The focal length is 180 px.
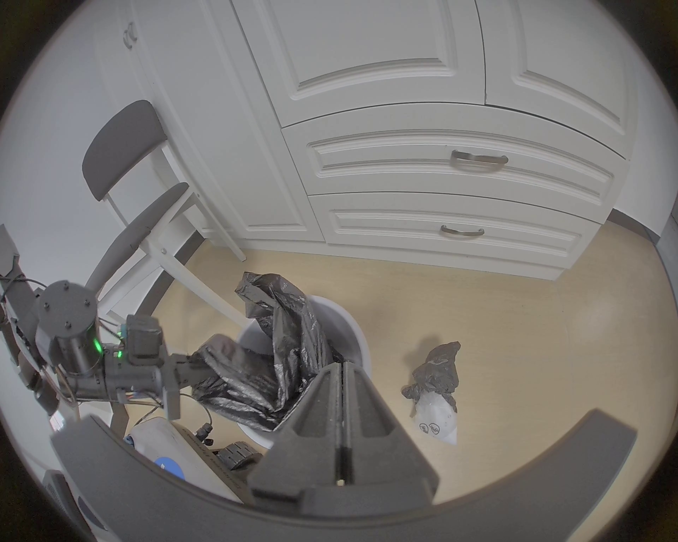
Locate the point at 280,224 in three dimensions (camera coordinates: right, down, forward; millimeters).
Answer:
(-204, -165, 619)

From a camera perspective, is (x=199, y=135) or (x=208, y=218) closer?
(x=199, y=135)

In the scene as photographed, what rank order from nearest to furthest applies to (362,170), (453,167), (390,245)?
(453,167) < (362,170) < (390,245)

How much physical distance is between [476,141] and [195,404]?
1.013 meters

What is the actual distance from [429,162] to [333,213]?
0.910 ft

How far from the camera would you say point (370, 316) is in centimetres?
50.4

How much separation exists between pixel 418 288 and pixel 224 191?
28.55 inches

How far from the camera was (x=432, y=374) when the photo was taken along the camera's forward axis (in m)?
0.274

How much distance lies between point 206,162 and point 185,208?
0.190 metres

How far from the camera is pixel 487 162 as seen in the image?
24.6 cm

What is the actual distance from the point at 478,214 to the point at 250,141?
58.0cm

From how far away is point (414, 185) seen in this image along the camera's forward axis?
1.171 ft

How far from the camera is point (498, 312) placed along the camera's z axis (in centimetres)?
40.2

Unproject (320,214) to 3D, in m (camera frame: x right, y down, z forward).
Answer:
(-0.054, -0.166, 0.517)

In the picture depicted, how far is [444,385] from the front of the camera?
264 mm

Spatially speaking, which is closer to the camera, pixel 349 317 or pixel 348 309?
pixel 349 317

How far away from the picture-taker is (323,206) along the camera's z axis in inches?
19.26

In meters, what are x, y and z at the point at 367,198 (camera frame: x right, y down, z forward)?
(0.069, -0.179, 0.426)

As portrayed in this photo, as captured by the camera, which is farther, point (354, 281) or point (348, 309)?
point (354, 281)

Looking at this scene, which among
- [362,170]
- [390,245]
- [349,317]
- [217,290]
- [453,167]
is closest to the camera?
[349,317]

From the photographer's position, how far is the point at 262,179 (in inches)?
18.38

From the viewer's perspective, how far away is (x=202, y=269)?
869 millimetres

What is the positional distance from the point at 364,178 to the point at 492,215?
0.308m
